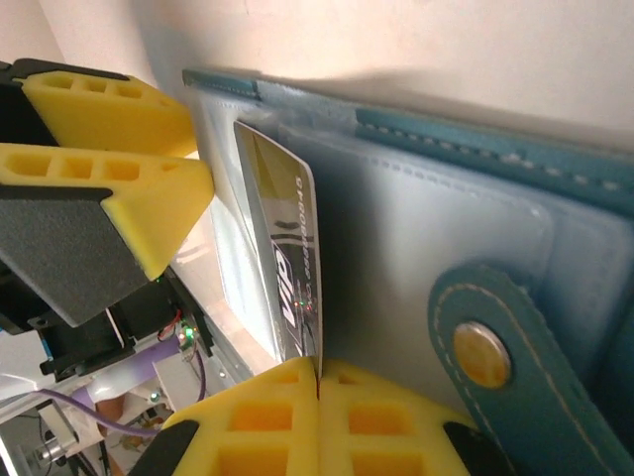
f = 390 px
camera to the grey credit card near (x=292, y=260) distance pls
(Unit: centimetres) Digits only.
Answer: 9.1
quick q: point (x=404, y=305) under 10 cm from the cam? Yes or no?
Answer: yes
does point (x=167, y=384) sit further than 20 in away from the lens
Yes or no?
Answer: yes
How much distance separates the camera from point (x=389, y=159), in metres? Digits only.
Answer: 0.066
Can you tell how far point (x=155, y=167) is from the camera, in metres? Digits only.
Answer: 0.124
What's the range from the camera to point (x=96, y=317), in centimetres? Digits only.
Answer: 41.0
